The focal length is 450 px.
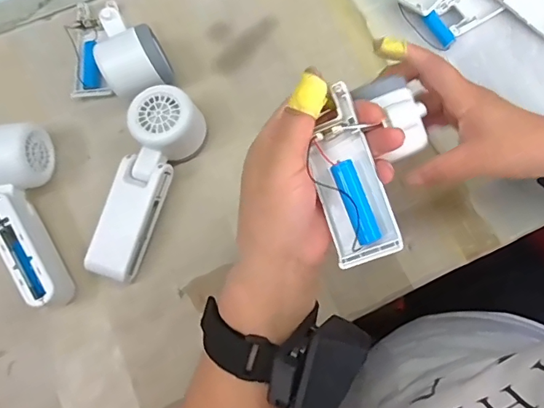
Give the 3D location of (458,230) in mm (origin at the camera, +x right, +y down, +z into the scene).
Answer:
(172, 24, 400)

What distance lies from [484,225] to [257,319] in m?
0.241

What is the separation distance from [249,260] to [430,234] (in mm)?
206

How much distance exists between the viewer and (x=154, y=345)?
0.404 metres

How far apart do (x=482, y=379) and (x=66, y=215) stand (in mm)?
369

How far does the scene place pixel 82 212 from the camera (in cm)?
44.6

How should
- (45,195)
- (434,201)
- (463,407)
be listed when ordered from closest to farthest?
(463,407) < (434,201) < (45,195)

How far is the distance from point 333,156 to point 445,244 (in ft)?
0.596

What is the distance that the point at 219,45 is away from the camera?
17.97 inches

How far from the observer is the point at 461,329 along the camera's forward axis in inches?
17.94

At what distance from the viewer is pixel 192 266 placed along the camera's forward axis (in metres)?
0.424

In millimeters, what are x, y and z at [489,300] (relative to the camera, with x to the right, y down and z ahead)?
(292, 129, 586)

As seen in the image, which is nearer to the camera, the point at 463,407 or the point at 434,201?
the point at 463,407

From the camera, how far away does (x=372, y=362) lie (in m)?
0.473

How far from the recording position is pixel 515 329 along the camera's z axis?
0.452m

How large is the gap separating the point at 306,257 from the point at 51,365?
0.259 m

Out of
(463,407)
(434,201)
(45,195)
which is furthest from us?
(45,195)

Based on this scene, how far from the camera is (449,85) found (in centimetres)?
29.8

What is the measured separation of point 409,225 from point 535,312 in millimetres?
313

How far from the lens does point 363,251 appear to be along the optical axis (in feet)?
0.872

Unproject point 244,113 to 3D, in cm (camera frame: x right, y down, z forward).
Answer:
(-2.5, -8.9, 44.1)

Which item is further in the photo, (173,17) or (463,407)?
(173,17)

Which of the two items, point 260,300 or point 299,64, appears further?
point 299,64
